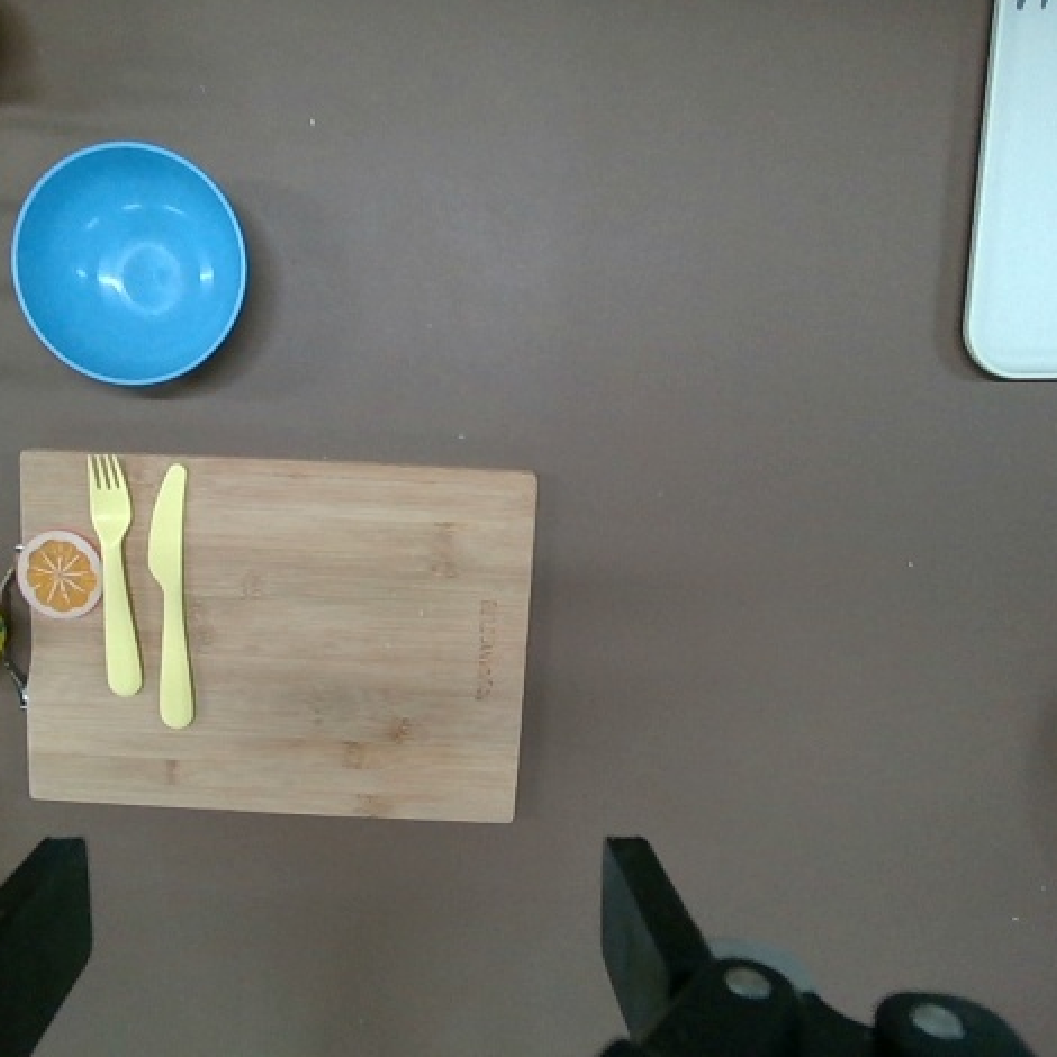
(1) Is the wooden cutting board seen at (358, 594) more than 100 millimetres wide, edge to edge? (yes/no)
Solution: yes
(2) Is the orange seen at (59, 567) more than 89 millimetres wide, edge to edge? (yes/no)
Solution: no
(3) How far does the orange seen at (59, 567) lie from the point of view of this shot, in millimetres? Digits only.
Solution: 558
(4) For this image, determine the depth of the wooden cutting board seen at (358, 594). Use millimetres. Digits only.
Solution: 563
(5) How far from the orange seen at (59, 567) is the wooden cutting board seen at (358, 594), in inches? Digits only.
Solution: 7.6
